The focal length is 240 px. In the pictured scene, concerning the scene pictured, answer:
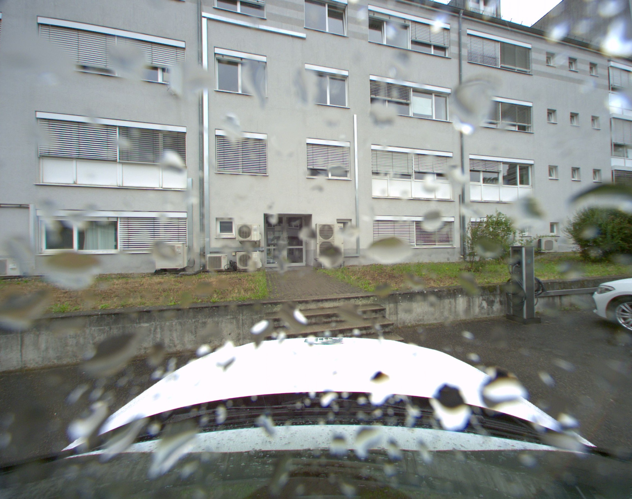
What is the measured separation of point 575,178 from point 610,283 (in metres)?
13.9

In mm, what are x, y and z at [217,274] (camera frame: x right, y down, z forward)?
(-3417, 861, 7850)

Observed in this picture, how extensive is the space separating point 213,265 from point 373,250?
6.36 meters

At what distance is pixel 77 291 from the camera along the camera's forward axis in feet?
15.9

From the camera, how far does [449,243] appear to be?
11.4m

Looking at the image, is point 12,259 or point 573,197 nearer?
point 12,259

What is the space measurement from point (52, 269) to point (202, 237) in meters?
4.55

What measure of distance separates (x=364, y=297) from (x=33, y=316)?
15.8 ft

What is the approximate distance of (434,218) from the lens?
11.0 m

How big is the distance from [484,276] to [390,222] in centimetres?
502

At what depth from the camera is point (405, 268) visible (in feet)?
25.2

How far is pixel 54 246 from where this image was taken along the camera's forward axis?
28.1 ft

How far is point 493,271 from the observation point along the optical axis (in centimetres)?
698

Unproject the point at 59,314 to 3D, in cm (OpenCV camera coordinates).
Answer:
(-365, 91, 331)

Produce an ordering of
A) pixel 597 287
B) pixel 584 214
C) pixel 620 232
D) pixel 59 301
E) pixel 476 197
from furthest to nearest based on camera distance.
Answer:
pixel 476 197
pixel 584 214
pixel 620 232
pixel 597 287
pixel 59 301

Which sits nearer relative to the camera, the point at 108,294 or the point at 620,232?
the point at 108,294

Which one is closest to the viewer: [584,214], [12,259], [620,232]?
[12,259]

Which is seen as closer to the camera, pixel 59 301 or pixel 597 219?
pixel 59 301

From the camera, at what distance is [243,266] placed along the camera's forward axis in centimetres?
852

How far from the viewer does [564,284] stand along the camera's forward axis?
17.8 feet

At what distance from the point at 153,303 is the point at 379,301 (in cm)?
381

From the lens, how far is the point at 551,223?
42.2 feet

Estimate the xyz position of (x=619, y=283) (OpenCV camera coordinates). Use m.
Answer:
(5.13, 0.61, 4.06)
